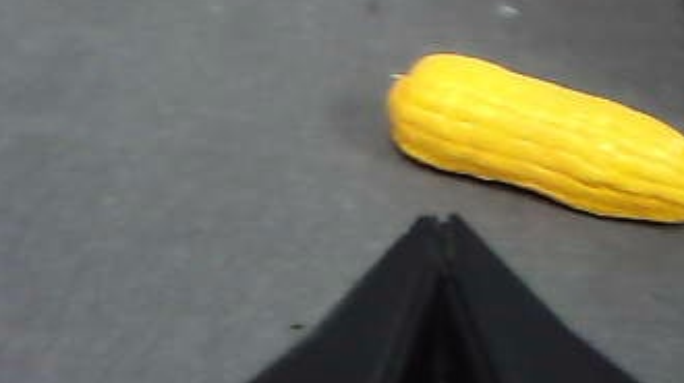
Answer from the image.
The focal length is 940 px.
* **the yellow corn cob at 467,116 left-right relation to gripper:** Right
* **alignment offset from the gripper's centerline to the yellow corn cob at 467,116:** 10 mm to the right, 82 mm down
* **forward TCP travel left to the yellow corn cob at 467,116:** 235 mm
